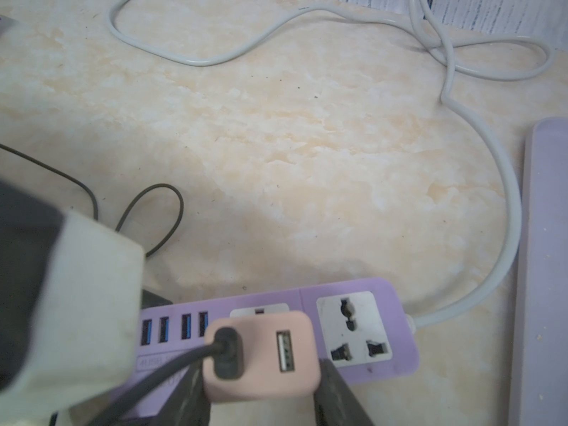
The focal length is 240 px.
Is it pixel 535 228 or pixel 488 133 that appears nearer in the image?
pixel 535 228

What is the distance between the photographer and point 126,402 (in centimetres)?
5.9

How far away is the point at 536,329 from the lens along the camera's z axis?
6.37 inches

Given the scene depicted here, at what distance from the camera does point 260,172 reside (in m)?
0.203

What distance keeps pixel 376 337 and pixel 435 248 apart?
94mm

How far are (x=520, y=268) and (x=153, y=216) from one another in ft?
0.875

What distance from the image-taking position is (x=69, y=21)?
0.931 ft

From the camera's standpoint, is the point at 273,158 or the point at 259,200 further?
the point at 273,158

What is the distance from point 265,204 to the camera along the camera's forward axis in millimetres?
189

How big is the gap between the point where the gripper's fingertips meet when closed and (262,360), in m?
0.017

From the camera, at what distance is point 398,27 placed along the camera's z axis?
32.1 cm

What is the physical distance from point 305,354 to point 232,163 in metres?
0.159

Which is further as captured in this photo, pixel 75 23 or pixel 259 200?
pixel 75 23

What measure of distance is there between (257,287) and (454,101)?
250 mm

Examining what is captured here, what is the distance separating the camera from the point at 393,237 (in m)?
0.186

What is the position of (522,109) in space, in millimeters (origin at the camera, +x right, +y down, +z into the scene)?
(231, -95, 264)

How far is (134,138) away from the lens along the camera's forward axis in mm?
208

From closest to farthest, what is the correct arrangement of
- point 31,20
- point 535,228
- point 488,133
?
point 535,228 < point 488,133 < point 31,20

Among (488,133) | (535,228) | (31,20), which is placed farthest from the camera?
(31,20)

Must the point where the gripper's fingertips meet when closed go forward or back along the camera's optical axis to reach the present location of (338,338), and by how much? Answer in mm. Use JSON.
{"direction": "forward", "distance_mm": 28}

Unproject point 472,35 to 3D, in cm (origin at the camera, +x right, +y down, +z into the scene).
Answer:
(22.7, -20.2, 32.4)

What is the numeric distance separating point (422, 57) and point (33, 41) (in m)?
0.453

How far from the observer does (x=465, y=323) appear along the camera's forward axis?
0.533ft

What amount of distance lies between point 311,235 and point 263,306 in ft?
0.232

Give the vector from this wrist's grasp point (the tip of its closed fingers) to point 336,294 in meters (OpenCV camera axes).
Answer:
(0.036, -0.013, 0.039)

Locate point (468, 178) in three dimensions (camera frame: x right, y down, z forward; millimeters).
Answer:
(152, -26, 217)

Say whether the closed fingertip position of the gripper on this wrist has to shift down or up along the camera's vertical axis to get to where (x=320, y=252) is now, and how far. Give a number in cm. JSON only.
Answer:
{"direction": "up", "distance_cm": 2.7}
